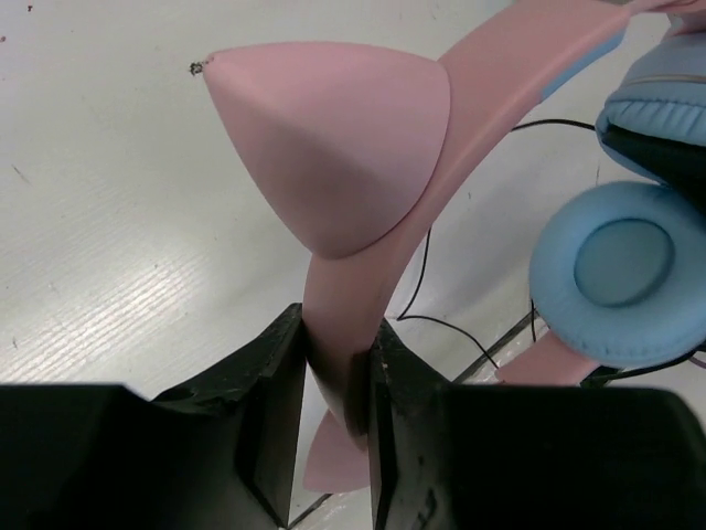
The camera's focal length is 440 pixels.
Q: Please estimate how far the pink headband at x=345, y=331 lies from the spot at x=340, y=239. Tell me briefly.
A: approx 2.7 centimeters
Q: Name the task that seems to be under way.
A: Gripping and moving a pair of headphones.
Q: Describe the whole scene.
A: A black gripper is holding the pink band of a pair of cat-ear headphones with light blue ear cushions. Behind them is a scuffed, whitish surface with a few dark marks, a dark seam and thin black cables.
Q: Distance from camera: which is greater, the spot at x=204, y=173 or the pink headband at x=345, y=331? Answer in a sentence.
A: That's the spot at x=204, y=173.
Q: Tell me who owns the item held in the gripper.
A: I can't tell from the photo who owns it.
